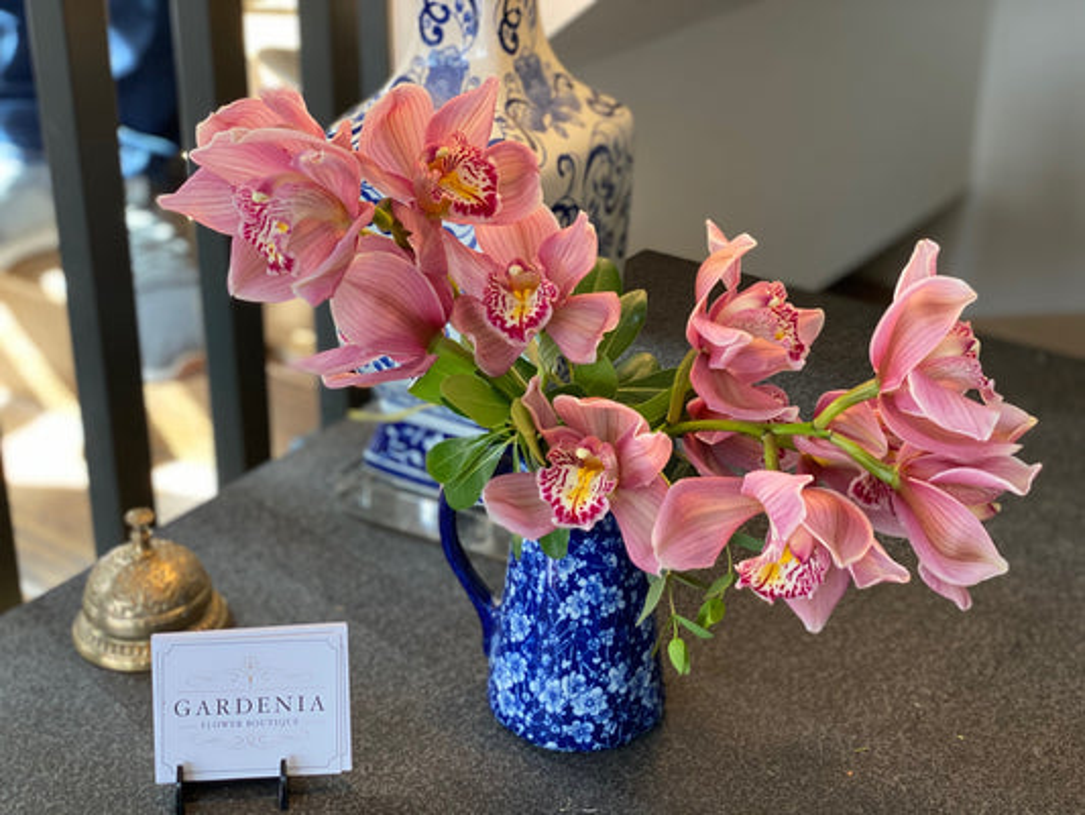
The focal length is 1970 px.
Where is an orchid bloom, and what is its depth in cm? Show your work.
Location: (790, 542)
Opposite edges: (660, 508), (906, 575)
Size in the image = sqrt((906 - 660)^2 + (575 - 508)^2) = 255 px
Actual size: about 11.1 cm
Depth = focal length * actual size / size in the image = 1970 * 11.1 / 255 = 85.8 cm
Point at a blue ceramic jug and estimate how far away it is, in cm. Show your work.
Location: (566, 640)
Opposite edges: (442, 496), (619, 744)
Size in the image = sqrt((619 - 442)^2 + (744 - 496)^2) = 305 px
Actual size: about 15.7 cm
Depth = focal length * actual size / size in the image = 1970 * 15.7 / 305 = 101.4 cm
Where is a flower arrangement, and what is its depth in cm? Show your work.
Location: (589, 373)
Opposite edges: (192, 153), (1004, 563)
Size in the image = sqrt((1004 - 192)^2 + (563 - 153)^2) = 910 px
Actual size: about 40.4 cm
Depth = focal length * actual size / size in the image = 1970 * 40.4 / 910 = 87.5 cm
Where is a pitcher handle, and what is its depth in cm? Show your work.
Location: (467, 573)
Opposite edges: (440, 492), (489, 650)
Size in the image = sqrt((489 - 440)^2 + (650 - 492)^2) = 165 px
Actual size: about 8.8 cm
Depth = focal length * actual size / size in the image = 1970 * 8.8 / 165 = 105.1 cm
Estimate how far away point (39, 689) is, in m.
1.098
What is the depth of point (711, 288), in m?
0.886
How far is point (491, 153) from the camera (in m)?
0.869
